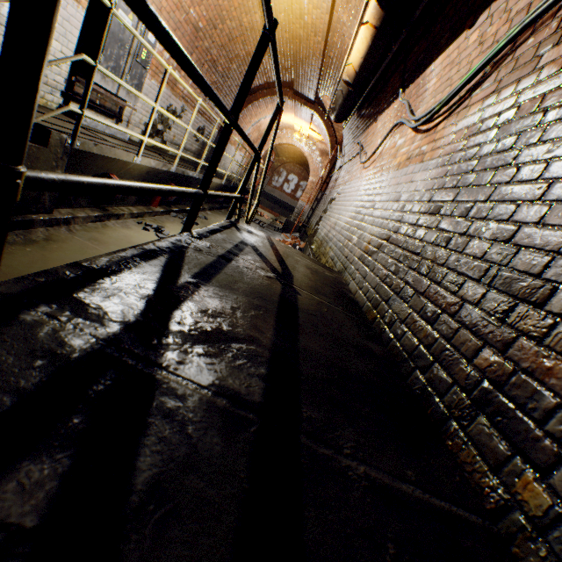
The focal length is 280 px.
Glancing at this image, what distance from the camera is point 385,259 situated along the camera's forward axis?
2256mm

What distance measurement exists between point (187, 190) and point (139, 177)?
3.96m

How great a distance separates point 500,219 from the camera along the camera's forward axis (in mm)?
1255

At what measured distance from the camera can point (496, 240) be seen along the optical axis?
122 centimetres

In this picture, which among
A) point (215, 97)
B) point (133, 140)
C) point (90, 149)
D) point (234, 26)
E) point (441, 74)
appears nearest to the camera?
point (215, 97)

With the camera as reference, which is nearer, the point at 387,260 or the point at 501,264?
the point at 501,264

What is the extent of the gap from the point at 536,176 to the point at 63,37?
5.47m

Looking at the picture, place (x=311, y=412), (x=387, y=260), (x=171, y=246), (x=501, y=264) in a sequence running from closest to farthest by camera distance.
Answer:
(x=311, y=412) < (x=501, y=264) < (x=171, y=246) < (x=387, y=260)

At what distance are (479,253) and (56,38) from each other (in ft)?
17.8

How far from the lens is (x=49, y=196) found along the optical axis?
2.96 metres

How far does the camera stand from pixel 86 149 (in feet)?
10.3

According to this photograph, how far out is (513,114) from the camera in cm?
151

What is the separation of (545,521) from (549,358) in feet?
1.31

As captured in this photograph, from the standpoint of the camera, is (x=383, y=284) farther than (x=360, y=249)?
No

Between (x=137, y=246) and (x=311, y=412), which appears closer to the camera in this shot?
(x=311, y=412)

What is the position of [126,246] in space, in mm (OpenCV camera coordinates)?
(-1973, -444, 3598)

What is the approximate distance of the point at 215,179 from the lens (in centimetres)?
807

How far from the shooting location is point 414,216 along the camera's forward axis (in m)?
2.12

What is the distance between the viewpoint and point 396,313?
1.72m

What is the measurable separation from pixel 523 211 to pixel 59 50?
5.50 meters

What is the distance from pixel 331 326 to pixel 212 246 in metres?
0.89

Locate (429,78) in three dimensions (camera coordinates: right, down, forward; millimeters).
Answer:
(1660, -2258, 3135)

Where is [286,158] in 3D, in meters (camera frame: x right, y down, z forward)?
(0.58, -12.55, 28.80)
